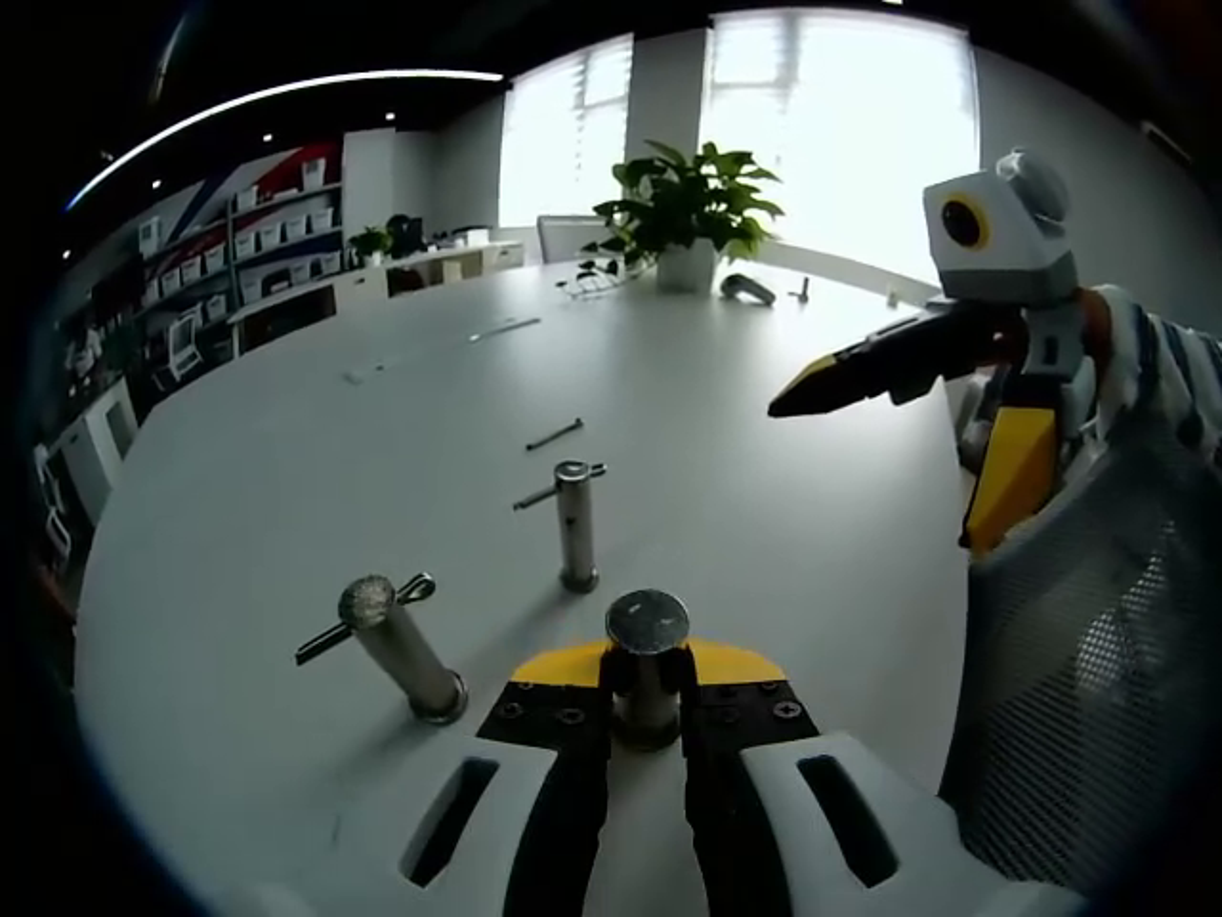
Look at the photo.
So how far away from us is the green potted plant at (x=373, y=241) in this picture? about 2.175 meters
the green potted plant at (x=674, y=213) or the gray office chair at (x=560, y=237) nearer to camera the green potted plant
